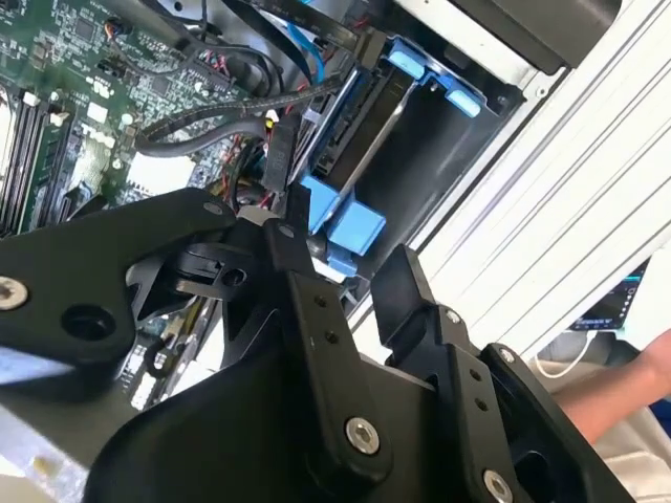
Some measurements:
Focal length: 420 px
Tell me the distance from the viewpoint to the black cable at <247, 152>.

~11.5 inches

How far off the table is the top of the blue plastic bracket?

~6.1 inches

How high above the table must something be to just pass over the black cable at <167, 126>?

~7.1 inches

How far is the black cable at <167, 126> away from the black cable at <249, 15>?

~2.7 inches

